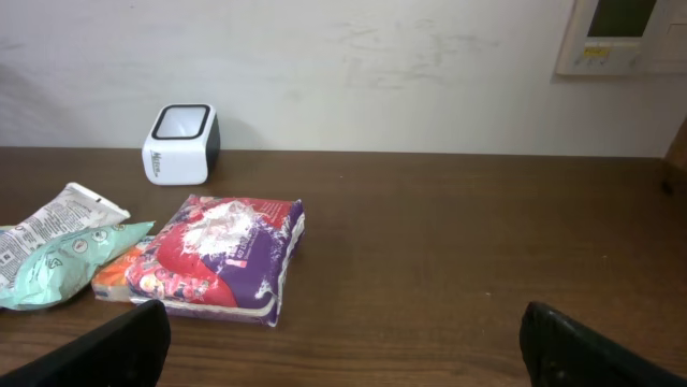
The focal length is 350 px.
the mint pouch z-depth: 11.4 in
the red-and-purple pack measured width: 4.7 in
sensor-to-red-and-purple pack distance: 10.9 in
